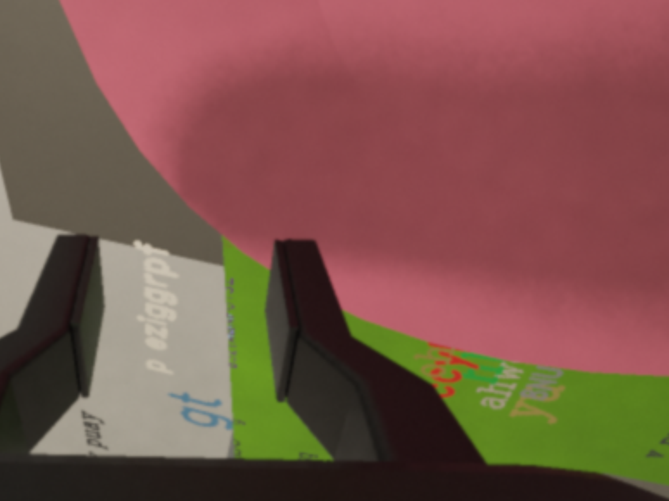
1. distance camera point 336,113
It's 143 mm away.
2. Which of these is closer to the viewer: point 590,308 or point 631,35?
Going with point 631,35.
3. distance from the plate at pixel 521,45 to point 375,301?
approx 80 mm
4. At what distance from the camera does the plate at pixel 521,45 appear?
About 132 mm from the camera.
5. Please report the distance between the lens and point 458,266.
That's 174 mm.
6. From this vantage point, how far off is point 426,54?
It's about 134 mm away.
